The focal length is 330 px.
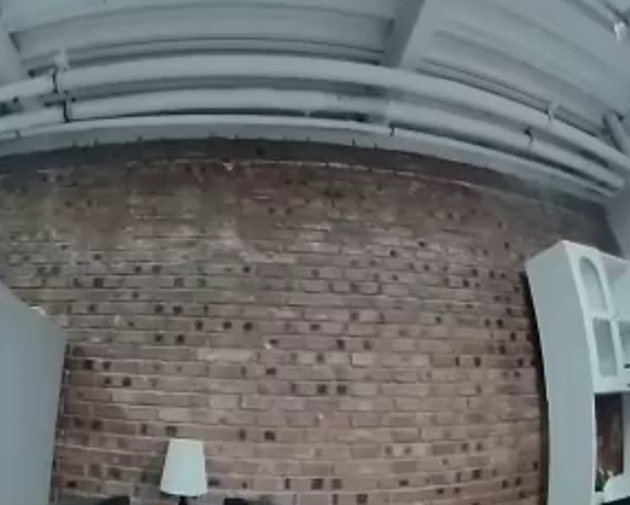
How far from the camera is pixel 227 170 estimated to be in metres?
1.549

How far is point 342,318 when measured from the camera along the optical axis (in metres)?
1.363

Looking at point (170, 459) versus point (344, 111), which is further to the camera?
point (344, 111)

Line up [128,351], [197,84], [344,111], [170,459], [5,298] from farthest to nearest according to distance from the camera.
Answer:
[344,111], [197,84], [128,351], [170,459], [5,298]

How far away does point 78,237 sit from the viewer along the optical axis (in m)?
1.207

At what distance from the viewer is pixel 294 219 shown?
1.512 meters

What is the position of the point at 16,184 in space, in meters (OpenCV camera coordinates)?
(-1.410, -0.440, 1.246)

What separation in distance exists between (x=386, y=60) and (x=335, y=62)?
17.49 inches

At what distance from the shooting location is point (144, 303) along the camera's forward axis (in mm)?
1161

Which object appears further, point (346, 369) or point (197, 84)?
point (197, 84)

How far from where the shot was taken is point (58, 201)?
1.260 m

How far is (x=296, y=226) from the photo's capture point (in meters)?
1.498

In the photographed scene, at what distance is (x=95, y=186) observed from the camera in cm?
134.5

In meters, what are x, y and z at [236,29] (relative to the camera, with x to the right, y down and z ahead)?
(-0.281, -1.067, 1.511)

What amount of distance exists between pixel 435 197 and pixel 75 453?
77.74 inches

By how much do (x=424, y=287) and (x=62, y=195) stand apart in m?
1.686

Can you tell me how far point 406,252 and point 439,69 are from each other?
39.22 inches

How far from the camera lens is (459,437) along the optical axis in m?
1.292

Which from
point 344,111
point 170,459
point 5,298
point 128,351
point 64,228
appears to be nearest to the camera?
point 5,298

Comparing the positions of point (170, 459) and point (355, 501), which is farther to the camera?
point (355, 501)

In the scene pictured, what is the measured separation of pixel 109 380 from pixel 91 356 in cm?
12.3

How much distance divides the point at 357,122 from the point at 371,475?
1.491 meters

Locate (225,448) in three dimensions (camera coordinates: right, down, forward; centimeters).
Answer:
(-27.0, 67.8, 101.2)
